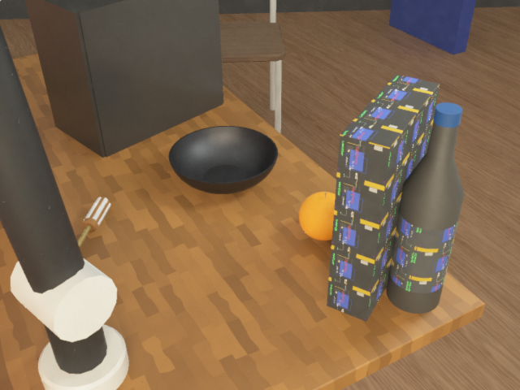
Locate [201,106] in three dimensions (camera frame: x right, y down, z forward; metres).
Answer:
(-0.130, -0.194, 1.310)

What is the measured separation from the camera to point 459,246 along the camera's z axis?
2185mm

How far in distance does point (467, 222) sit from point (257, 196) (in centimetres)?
147.9

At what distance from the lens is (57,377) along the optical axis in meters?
0.711

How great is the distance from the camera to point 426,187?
0.725 metres

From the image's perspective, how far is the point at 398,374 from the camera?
5.670 feet

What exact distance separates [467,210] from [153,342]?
1.846 meters

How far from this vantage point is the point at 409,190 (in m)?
0.744

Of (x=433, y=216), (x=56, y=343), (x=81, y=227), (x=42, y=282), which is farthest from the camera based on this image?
(x=81, y=227)

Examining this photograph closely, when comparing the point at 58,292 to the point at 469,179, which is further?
the point at 469,179

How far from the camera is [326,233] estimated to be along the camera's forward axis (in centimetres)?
92.7

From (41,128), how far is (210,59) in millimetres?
391

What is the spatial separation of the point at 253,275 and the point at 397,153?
0.315 meters

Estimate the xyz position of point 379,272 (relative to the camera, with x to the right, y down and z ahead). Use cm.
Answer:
(16.2, 10.5, 80.4)

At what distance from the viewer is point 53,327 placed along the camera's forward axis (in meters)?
0.626

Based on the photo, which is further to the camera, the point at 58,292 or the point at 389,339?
the point at 389,339

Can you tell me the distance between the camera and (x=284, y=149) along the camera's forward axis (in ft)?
3.916
